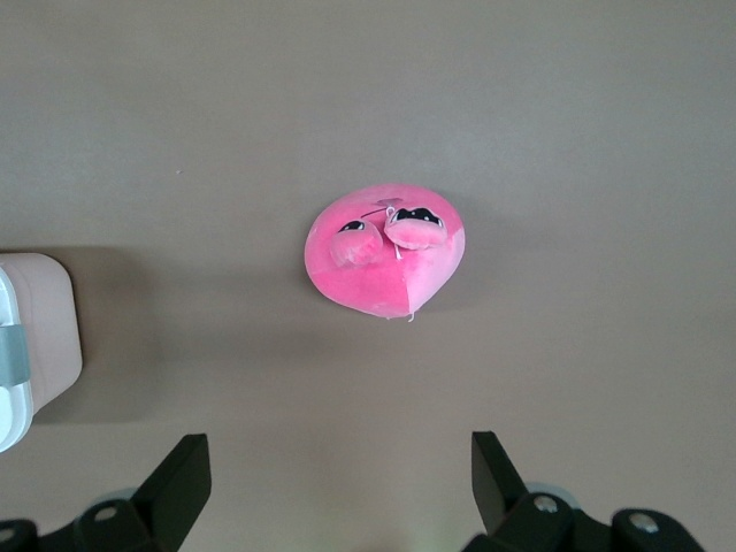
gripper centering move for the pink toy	1.1 inches right; 2.3 inches up
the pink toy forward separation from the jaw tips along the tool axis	11.2 inches
